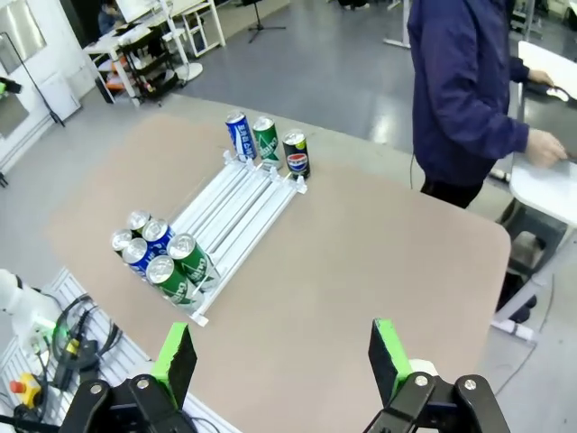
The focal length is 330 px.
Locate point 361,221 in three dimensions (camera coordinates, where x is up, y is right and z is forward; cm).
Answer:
(0.8, 14.9, 67.0)

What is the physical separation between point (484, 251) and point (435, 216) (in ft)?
0.423

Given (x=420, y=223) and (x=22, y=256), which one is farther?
(x=22, y=256)

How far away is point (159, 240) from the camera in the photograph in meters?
0.554

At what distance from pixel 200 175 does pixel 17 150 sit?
3.856 m

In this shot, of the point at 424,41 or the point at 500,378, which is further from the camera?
the point at 500,378

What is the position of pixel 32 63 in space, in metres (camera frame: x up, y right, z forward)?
(1.899, -3.016, 2.651)

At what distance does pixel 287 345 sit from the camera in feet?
1.797

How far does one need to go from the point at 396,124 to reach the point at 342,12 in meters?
2.558

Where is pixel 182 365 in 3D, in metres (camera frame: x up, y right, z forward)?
(-0.056, -0.042, 0.118)

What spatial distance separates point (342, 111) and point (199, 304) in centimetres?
206.8

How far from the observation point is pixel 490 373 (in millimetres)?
1180

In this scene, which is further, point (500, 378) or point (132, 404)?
point (500, 378)

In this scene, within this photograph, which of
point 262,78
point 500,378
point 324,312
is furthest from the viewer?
point 262,78

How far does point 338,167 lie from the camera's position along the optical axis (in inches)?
30.26

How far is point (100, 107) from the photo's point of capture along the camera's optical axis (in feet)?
10.326

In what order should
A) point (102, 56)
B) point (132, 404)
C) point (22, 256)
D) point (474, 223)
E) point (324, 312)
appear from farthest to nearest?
point (102, 56) > point (22, 256) > point (474, 223) > point (324, 312) > point (132, 404)

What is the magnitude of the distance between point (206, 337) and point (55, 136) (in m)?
3.786

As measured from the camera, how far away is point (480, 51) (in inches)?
22.57

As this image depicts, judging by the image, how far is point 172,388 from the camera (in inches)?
4.05

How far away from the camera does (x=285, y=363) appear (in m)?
0.528

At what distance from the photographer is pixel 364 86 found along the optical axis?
2.484 meters

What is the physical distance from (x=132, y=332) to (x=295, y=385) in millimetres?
354
